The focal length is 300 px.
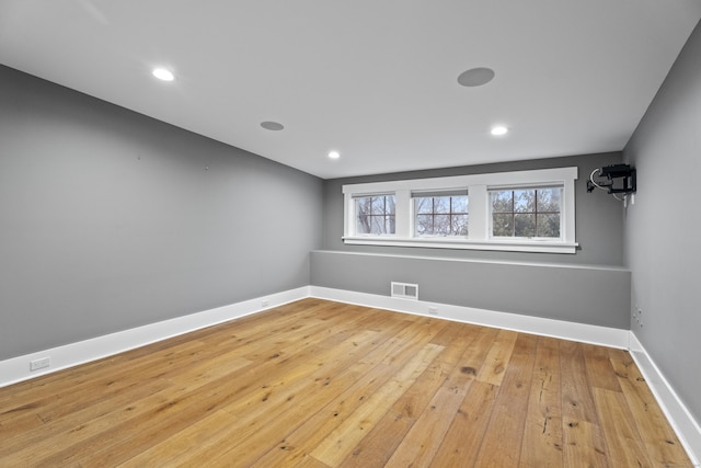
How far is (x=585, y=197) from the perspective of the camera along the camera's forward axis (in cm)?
354

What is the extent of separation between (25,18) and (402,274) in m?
4.10

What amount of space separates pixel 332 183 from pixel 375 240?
1352 mm

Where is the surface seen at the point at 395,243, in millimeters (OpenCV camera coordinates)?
(741, 161, 4828)

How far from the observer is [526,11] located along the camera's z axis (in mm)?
1393

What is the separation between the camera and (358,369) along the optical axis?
2.46 meters

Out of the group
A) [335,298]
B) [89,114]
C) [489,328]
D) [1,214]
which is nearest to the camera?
[1,214]

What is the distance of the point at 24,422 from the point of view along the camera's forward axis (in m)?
1.74

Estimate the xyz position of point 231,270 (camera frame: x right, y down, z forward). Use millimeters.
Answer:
(-1508, 459, 3758)

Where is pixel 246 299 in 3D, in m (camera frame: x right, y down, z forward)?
(-1.38, 0.88, 3.96)

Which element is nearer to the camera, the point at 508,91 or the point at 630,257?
the point at 508,91

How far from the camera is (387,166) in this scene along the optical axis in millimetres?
4430

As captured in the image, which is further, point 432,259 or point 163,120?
point 432,259

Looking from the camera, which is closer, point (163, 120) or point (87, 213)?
point (87, 213)

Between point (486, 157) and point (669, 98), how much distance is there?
197 centimetres

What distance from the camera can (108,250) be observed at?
2.62 m

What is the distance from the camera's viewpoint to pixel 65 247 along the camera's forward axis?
7.76 ft

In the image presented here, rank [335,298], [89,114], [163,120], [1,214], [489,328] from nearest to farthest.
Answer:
[1,214], [89,114], [163,120], [489,328], [335,298]

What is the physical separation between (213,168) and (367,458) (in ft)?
10.7

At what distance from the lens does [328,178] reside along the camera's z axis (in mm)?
5441

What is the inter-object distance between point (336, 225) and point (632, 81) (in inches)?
163

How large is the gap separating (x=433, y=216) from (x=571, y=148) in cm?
191

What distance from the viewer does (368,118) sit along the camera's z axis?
2.75 metres
